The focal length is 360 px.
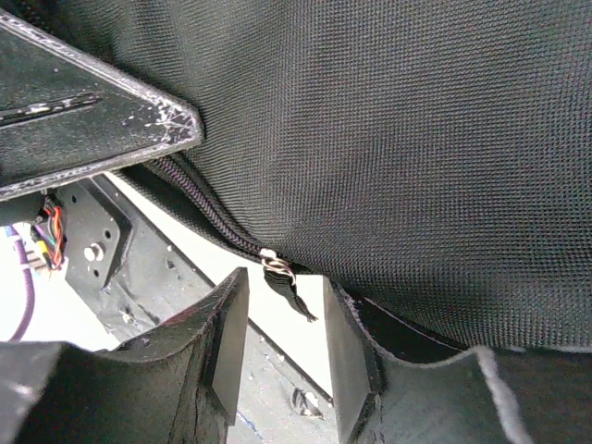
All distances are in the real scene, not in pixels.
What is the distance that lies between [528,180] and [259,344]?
6.78 inches

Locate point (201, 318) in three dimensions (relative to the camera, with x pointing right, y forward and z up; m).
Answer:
(-0.024, 0.091, -0.024)

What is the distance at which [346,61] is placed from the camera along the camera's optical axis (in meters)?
0.107

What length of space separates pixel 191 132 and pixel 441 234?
0.094 m

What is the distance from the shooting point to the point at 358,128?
0.111 meters

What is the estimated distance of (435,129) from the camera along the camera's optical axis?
0.101 m

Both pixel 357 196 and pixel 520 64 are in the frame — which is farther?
pixel 357 196

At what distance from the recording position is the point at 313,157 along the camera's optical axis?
0.393ft

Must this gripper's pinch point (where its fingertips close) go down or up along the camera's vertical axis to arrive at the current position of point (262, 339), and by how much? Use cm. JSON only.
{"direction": "down", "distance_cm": 4.9}

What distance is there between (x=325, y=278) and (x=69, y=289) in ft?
0.882

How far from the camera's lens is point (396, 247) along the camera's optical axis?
112 millimetres

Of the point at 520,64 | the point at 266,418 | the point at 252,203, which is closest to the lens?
the point at 520,64

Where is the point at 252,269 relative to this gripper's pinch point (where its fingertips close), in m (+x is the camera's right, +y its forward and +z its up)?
(-0.021, 0.061, -0.006)

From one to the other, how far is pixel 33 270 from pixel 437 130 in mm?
375

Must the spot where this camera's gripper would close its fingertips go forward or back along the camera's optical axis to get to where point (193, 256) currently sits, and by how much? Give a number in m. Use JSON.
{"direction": "forward", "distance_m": 0.080}

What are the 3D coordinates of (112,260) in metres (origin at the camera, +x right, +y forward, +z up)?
(-0.132, 0.258, -0.025)

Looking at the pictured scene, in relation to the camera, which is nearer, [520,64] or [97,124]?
[520,64]

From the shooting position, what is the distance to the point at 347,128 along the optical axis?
112 mm

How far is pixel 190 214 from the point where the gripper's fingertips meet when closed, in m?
0.050

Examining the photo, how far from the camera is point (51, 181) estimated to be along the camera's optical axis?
119 mm

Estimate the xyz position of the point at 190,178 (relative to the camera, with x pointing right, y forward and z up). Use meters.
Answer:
(-0.043, 0.149, 0.019)

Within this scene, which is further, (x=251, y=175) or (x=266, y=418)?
(x=266, y=418)

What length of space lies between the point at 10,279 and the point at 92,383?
421 millimetres

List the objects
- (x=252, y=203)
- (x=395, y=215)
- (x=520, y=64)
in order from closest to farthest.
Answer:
1. (x=520, y=64)
2. (x=395, y=215)
3. (x=252, y=203)

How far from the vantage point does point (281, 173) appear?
12.7 cm

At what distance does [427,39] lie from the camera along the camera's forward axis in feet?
0.314

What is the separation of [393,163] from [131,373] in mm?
90
